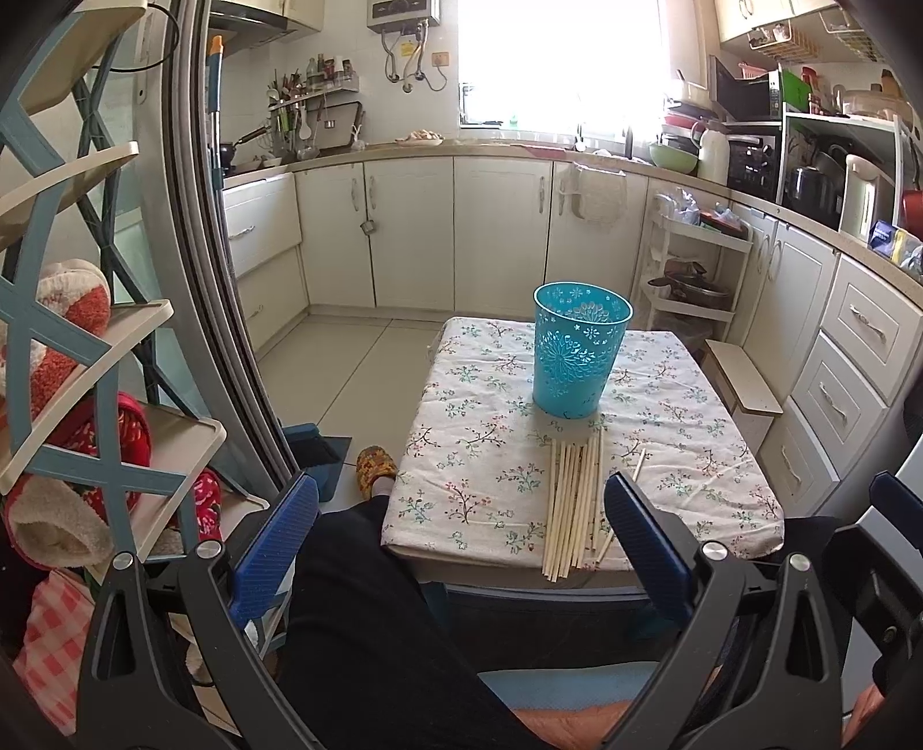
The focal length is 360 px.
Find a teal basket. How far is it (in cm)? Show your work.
Pixel: (575, 371)
Edge pixels: (534, 350), (618, 351)
Apparent span = √((618 − 534)² + (351 − 350)²) = 84 px
Physical span ≈ 10.8 cm
Distance = focal length × physical span ÷ apparent span = 360 × 10.8 ÷ 84 = 46.3 cm
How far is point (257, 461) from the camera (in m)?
0.495
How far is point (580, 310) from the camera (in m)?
0.496
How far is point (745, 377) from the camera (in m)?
0.823
